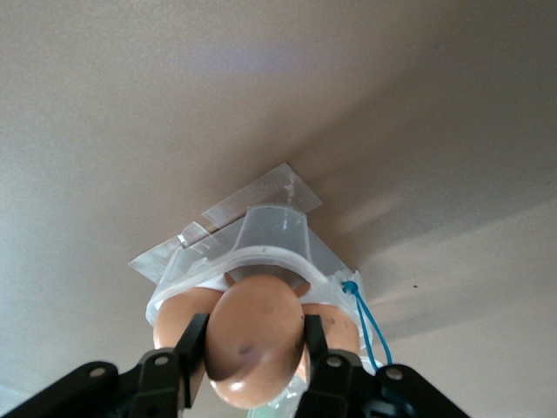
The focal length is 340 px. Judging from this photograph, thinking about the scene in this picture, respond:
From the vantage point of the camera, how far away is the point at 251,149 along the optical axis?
149 millimetres

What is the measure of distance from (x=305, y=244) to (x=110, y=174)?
0.338 feet

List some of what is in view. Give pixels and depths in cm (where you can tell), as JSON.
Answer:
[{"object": "egg", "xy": [258, 336], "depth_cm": 12.5}, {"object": "box", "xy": [261, 245], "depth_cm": 14.8}, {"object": "blue cord", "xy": [350, 287]}]

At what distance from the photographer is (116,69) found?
0.130 metres

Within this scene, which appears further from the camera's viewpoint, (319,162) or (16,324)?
(16,324)

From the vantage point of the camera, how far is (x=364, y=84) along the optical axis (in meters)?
0.125

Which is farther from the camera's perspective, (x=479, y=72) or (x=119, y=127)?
(x=119, y=127)

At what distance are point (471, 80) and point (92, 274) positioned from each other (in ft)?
0.801

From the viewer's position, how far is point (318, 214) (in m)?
0.172

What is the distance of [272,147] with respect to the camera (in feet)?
0.484

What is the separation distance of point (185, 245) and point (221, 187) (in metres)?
0.052

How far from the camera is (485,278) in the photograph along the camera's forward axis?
0.631 ft

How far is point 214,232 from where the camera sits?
0.620ft

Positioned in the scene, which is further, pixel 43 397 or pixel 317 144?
pixel 317 144

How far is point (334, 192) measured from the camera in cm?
16.0

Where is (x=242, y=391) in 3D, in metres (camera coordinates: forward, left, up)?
(0.122, 0.014, -0.066)

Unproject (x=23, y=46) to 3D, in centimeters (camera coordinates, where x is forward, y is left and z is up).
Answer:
(12.7, 9.8, 6.2)

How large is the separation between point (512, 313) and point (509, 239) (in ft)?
0.241
